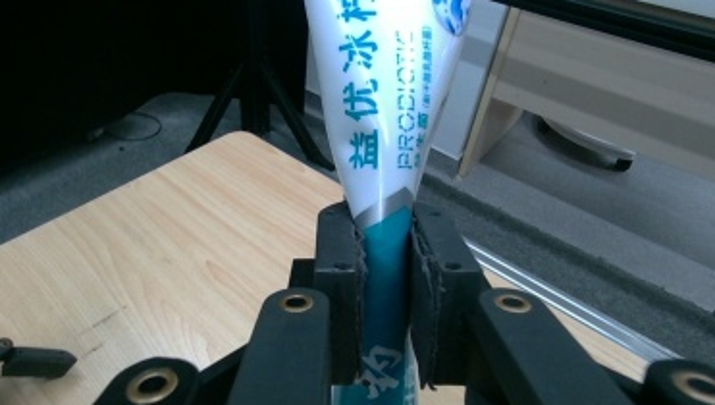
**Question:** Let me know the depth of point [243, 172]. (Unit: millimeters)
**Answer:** 508 millimeters

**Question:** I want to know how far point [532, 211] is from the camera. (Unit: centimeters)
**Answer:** 143.2 centimeters

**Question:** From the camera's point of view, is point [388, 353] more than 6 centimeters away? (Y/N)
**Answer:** Y

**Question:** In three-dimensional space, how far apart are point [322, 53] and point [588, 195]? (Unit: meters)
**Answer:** 1.656 meters

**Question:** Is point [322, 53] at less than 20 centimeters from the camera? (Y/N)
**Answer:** Y

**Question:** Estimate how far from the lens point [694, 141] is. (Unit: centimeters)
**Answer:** 108.6 centimeters

